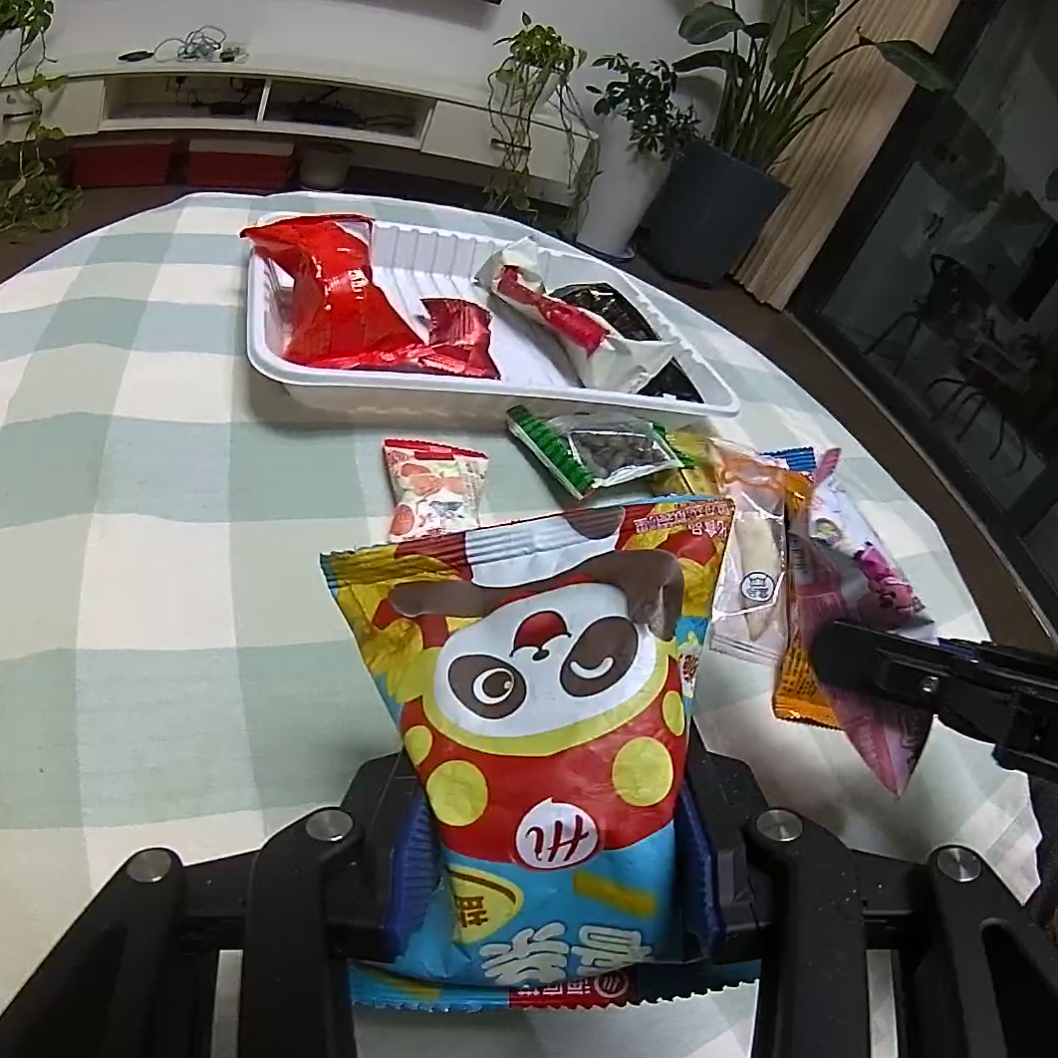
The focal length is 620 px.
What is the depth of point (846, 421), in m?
2.076
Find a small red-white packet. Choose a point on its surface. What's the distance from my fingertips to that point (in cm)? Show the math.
Where the fingertips would meet: at (552, 713), depth ~ 13.1 cm
Small red-white packet: at (437, 492), depth ~ 25.9 cm
Forward = object depth - fingertip depth = 25.9 - 13.1 = 12.8 cm
Right of the fingertips ~ -4.9 cm
Down from the fingertips ~ -6.0 cm
Straight-line distance = sqrt(forward**2 + right**2 + down**2) = sqrt(12.8**2 + (-4.9)**2 + (-6.0)**2) = 15.0 cm
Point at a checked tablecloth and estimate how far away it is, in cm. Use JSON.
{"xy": [24, 532], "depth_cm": 17.2}
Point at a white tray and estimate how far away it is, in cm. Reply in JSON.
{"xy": [373, 397], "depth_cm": 28.3}
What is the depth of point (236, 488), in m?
0.230
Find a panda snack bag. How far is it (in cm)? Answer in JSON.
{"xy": [542, 691], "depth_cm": 9.5}
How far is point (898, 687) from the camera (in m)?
0.142
